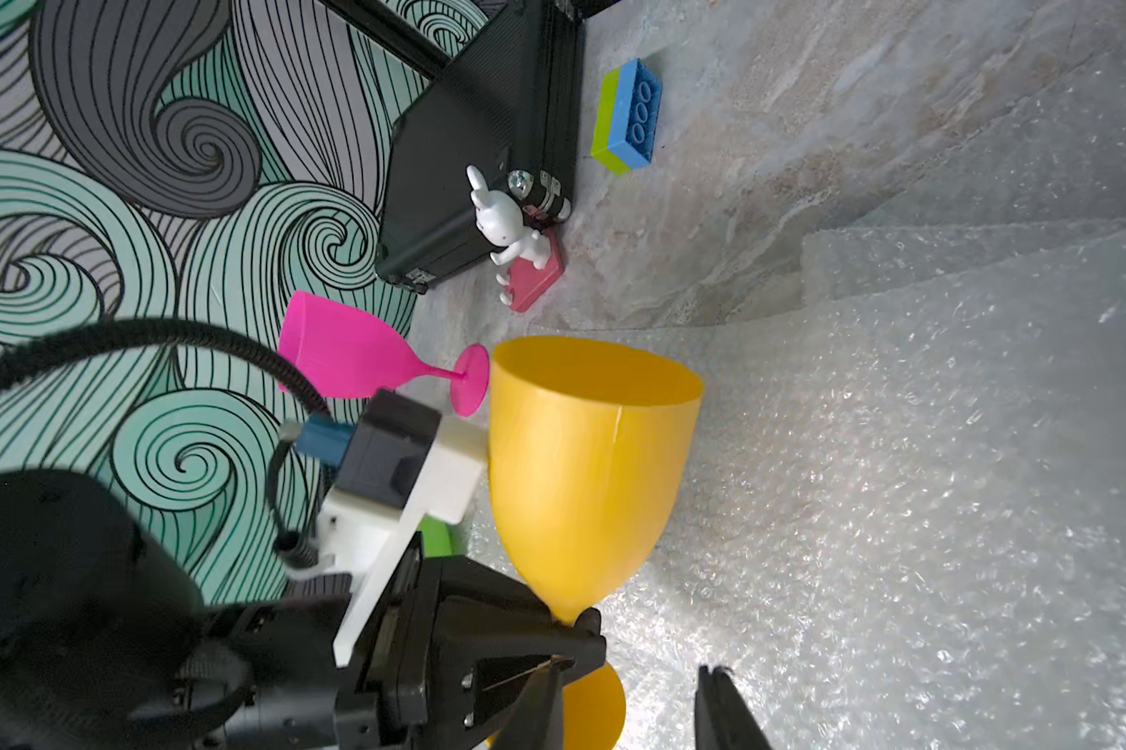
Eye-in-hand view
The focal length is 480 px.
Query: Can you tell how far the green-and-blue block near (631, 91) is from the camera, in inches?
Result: I'd estimate 14.4 inches.
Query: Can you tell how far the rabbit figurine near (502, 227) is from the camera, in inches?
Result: I'd estimate 15.4 inches.
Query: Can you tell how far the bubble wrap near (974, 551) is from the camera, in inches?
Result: I'd estimate 8.0 inches.
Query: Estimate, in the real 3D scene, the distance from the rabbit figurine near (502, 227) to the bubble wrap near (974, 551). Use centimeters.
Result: roughly 36.7 centimeters
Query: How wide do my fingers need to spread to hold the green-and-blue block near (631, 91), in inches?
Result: Somewhere near 1.9 inches.
